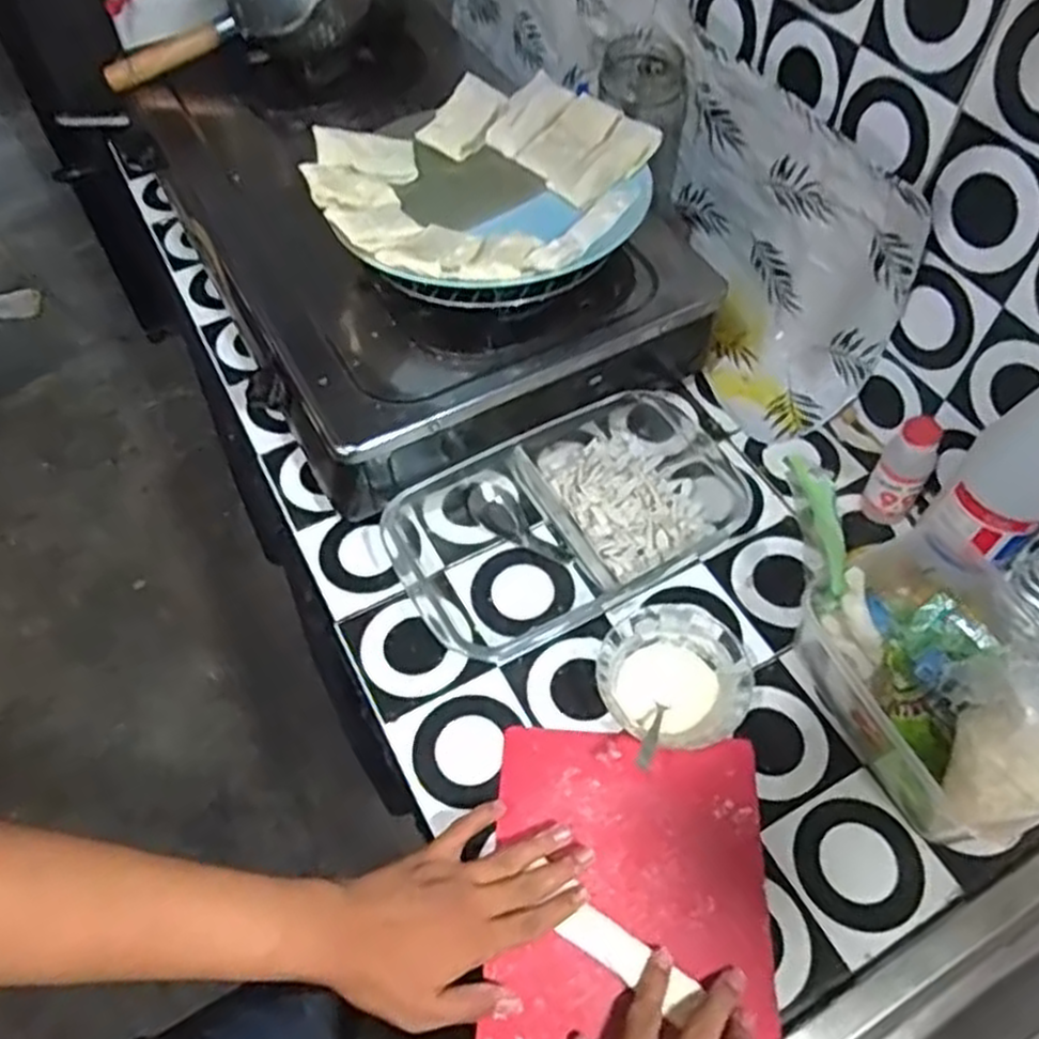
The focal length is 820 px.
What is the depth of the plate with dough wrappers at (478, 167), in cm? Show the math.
Edge pixels: (298, 167), (650, 158)
Actual size ≈ 30.7 cm
Apparent size = √((650 − 298)² + (167 − 158)²) = 352 px
Distance = focal length × actual size ÷ apparent size = 820 × 30.7 ÷ 352 = 71.5 cm
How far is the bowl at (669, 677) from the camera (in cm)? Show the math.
Edge pixels: (595, 676), (753, 676)
Actual size ≈ 11.9 cm
Apparent size = 753 − 595 = 158 px
Distance = focal length × actual size ÷ apparent size = 820 × 11.9 ÷ 158 = 61.8 cm
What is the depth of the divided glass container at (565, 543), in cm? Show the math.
Edge pixels: (413, 605), (722, 450)
Actual size ≈ 30.0 cm
Apparent size = √((722 − 413)² + (605 − 450)²) = 346 px
Distance = focal length × actual size ÷ apparent size = 820 × 30.0 ÷ 346 = 71.1 cm
